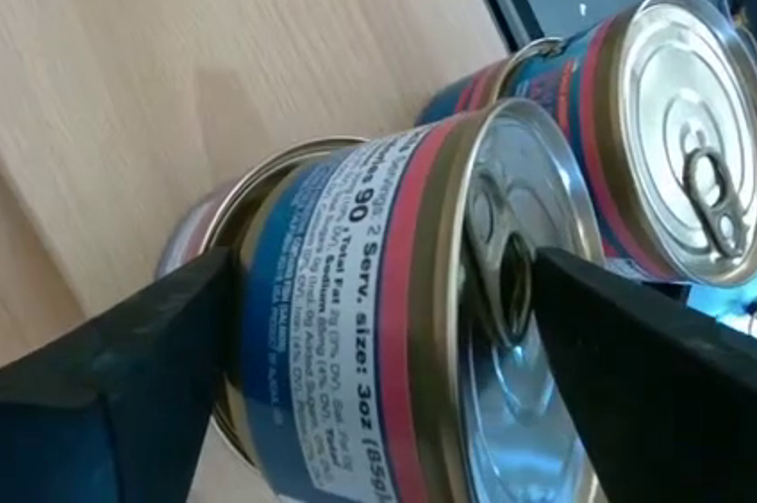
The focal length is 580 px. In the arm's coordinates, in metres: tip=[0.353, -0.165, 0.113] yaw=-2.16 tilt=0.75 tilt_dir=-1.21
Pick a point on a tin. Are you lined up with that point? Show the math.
Tin: at (420, 307)
Spot straight below the gripper: (385, 278)
Error right in the image ≈ -0.014 m (measured in the arm's xy plane; from this camera angle, the point appears right of the landing spot)
Error up in the image ≈ -0.006 m
Image right, in the arm's axes = (cos(yaw), sin(yaw)) = (cos(-2.16), sin(-2.16)) = (-0.556, -0.831)
Image up, in the arm's axes = (-sin(yaw), cos(yaw)) = (0.831, -0.556)
Move = error right × image right + error up × image up = -0.014 × (-0.556, -0.831) + (-0.006) × (0.831, -0.556) = (0.003, 0.015) m
New position = tip + move = (0.353, -0.165) + (0.003, 0.015) = (0.356, -0.150) m
Distance to move = √(0.003² + 0.015²) = 0.015 m
Lined up (within 0.02 m)? 0.015 < 0.02, so yes
